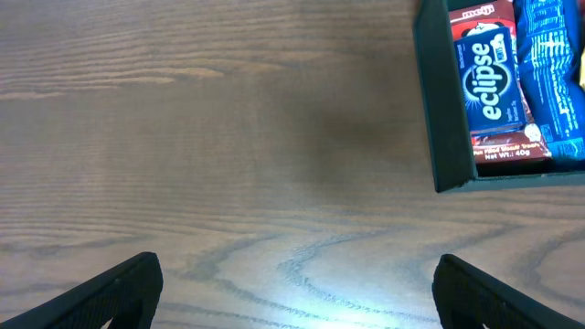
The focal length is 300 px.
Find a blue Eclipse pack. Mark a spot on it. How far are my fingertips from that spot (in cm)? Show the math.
Where the fingertips would meet: pixel (291, 269), depth ≈ 9.5 cm
Blue Eclipse pack: pixel (496, 117), depth ≈ 21.0 cm
Ahead = object depth − fingertip depth = 21.0 − 9.5 = 11.5 cm
Right of the fingertips ≈ 14.5 cm
Down from the fingertips ≈ -6.8 cm
Distance = √(ahead² + right² + down²) = √(11.5² + 14.5² + (-6.8)²) = 19.7 cm
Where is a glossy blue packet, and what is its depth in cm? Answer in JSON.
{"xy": [547, 17], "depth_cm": 23.0}
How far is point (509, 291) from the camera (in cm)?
6.8
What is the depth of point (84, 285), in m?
0.072
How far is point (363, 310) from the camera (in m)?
0.271
